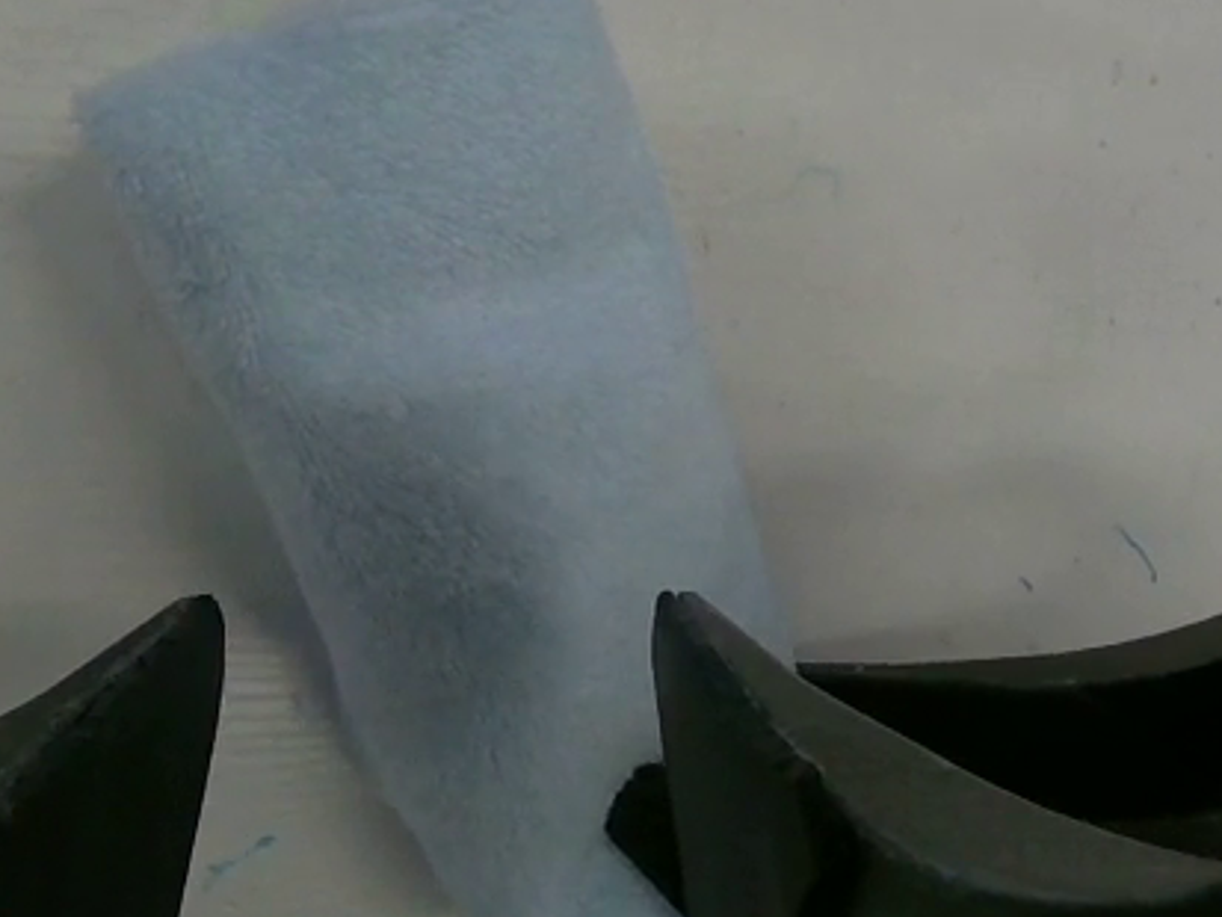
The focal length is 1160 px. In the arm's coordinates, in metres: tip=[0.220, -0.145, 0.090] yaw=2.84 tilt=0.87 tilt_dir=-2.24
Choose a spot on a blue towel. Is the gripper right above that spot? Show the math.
Blue towel: pixel (427, 412)
Where the gripper would land: (376, 574)
Error right in the picture ~ 0.004 m
Error up in the picture ~ 0.025 m
Picture right, in the arm's axes = (cos(yaw), sin(yaw)) = (cos(2.84), sin(2.84)) = (-0.955, 0.297)
Picture up, in the arm's axes = (-sin(yaw), cos(yaw)) = (-0.297, -0.955)
Move = error right * picture right + error up * picture up = 0.004 * (-0.955, 0.297) + 0.025 * (-0.297, -0.955) = (-0.011, -0.023) m
Target = tip + move = (0.220, -0.145) + (-0.011, -0.023) = (0.209, -0.168) m
Distance to move = sqrt((-0.011)**2 + (-0.023)**2) = 0.025 m
Lined up (within 0.02 m)? 0.025 >= 0.02, so no
